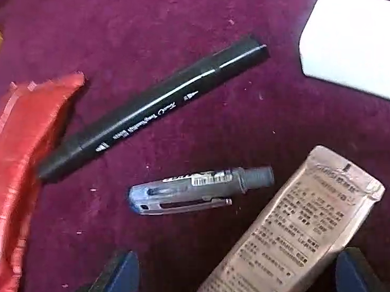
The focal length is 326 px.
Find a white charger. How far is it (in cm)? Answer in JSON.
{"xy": [368, 55], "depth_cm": 13.0}
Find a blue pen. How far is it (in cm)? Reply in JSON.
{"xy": [199, 190], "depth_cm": 14.5}
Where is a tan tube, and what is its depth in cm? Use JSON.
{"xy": [273, 261], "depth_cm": 11.2}
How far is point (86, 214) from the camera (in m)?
0.164
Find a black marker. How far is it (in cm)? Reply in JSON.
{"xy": [151, 118], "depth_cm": 16.9}
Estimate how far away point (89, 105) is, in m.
0.195
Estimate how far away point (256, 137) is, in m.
0.155
